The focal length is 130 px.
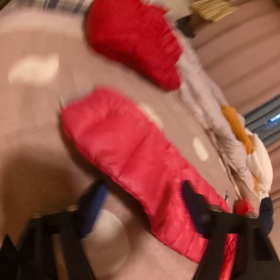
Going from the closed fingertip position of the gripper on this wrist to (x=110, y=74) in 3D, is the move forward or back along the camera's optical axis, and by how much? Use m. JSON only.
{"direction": "forward", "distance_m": 0.053}

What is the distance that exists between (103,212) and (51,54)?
19.4 centimetres

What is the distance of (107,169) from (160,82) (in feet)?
0.789

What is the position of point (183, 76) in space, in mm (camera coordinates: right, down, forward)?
(174, -265, 483)

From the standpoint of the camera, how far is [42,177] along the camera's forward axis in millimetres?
74

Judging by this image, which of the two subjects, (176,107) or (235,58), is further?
(235,58)

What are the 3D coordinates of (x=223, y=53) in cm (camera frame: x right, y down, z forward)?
(77.8, -84.7, 87.8)

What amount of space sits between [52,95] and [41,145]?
0.054 metres

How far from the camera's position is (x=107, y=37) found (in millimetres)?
165

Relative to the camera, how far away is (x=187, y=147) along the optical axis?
0.803 ft

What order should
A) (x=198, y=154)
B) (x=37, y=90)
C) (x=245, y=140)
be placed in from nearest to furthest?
(x=37, y=90) < (x=198, y=154) < (x=245, y=140)

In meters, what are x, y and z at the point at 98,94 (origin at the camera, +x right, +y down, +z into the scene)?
(-0.036, -0.040, 0.107)

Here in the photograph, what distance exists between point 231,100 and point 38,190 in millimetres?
1376

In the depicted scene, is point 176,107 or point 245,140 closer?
point 176,107

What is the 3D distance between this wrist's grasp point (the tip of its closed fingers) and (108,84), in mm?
136

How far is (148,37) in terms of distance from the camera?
0.203 m

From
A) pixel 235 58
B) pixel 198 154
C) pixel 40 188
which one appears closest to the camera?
pixel 40 188

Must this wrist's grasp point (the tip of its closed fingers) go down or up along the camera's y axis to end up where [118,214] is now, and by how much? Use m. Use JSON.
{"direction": "down", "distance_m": 0.020}

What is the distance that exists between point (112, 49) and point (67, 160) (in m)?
0.194

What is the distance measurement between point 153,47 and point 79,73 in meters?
0.154

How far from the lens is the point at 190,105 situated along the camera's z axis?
376 millimetres

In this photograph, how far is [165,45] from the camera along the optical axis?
0.273m

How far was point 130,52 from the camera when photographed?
0.193 m

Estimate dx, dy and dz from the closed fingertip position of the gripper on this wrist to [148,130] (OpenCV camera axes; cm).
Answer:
(0.4, -5.2, 0.0)

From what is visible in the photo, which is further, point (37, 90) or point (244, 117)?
point (244, 117)

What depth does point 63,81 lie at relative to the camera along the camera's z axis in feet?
0.392

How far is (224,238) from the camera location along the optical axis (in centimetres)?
4.3
